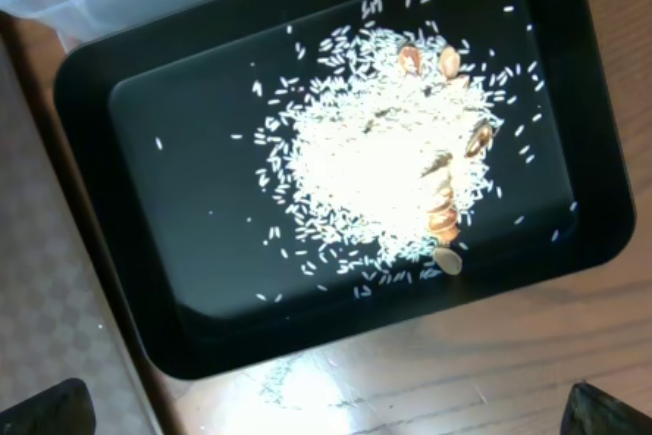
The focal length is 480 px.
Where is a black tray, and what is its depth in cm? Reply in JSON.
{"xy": [154, 83], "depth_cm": 28.1}
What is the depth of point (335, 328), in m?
0.279
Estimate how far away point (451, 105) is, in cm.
27.5
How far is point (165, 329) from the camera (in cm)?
28.8
